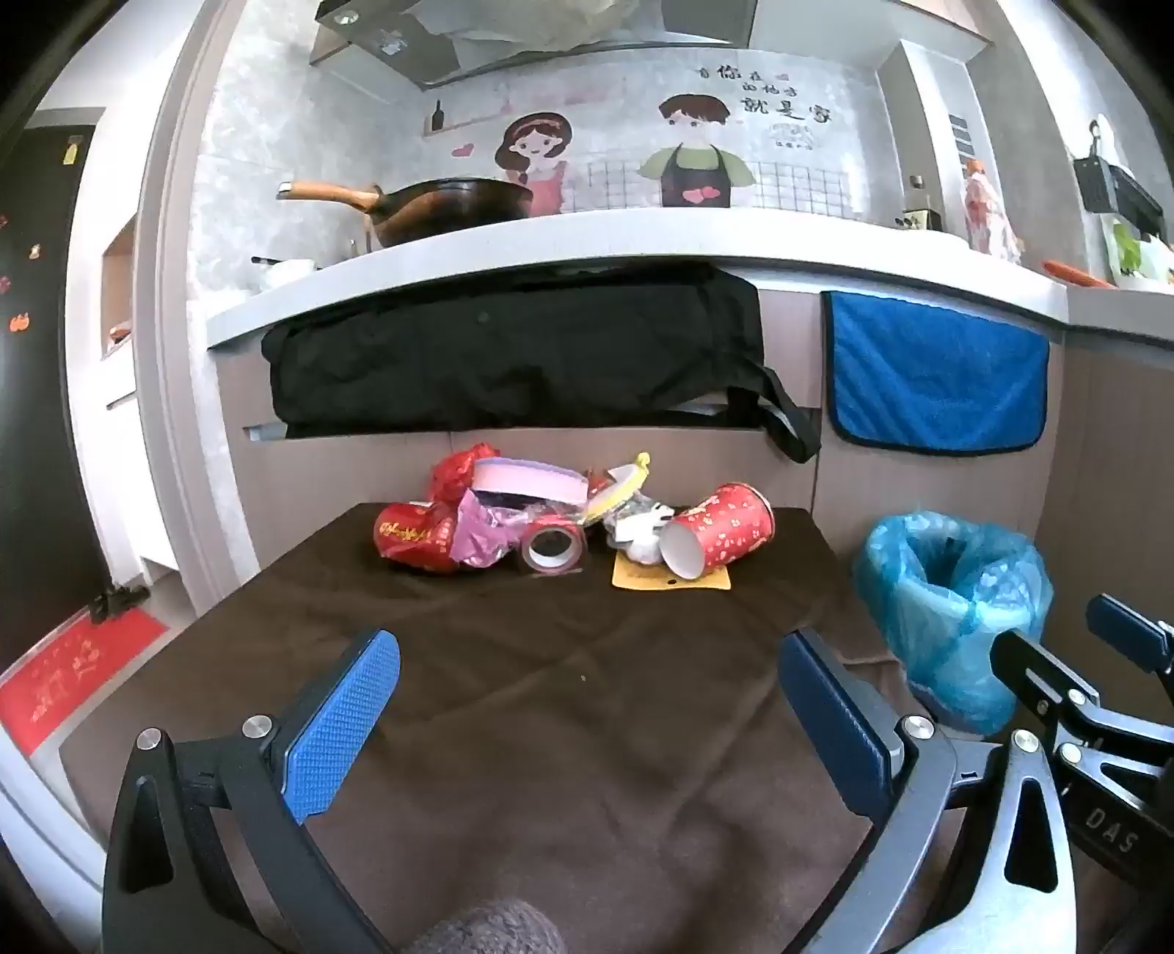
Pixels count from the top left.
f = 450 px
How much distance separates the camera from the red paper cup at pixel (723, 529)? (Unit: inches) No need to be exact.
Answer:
14 in
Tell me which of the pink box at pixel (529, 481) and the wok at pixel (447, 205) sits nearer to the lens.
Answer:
the pink box
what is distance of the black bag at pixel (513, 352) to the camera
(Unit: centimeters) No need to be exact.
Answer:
48 cm
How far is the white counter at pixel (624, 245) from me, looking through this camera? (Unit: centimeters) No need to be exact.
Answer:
41 cm
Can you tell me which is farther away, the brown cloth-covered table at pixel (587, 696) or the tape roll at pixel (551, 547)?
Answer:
the tape roll
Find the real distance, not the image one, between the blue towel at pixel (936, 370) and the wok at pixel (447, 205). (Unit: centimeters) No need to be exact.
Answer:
76 cm
